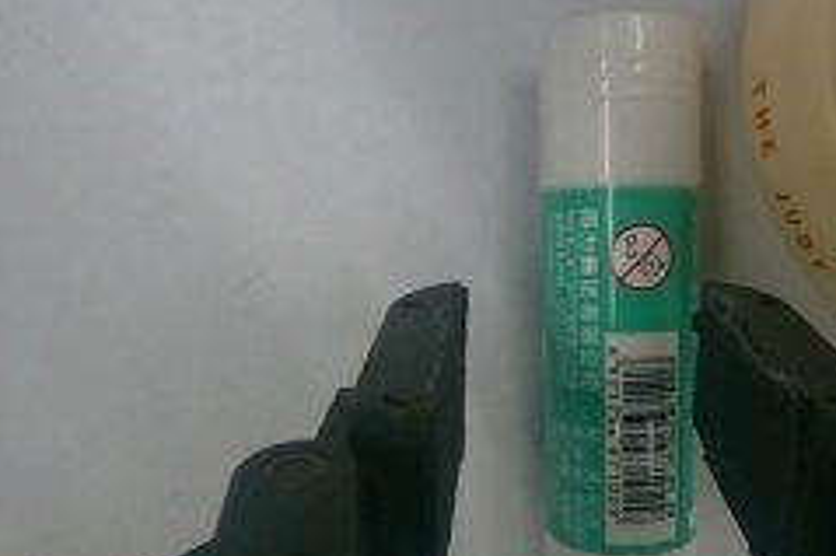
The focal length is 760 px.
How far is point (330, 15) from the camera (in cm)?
13.2
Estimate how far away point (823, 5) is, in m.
0.098
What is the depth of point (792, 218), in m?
0.115
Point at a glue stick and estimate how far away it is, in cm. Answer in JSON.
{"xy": [620, 75], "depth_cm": 11.0}
